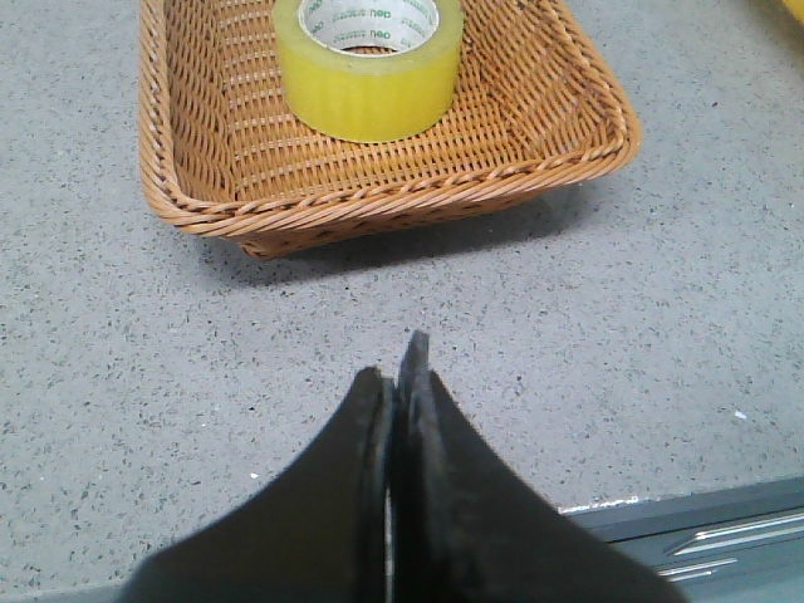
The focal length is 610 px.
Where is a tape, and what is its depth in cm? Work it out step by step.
Position in the image: (356, 97)
Edges: (282, 70), (456, 70)
Apparent span = 456 − 282 = 174 px
Real span ≈ 10.2 cm
Depth = focal length × real span / apparent span = 610 × 10.2 / 174 = 35.8 cm
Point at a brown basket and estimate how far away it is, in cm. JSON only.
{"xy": [540, 119], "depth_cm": 36.6}
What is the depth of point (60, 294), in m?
0.320
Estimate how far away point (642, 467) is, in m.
0.278
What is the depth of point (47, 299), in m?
0.318
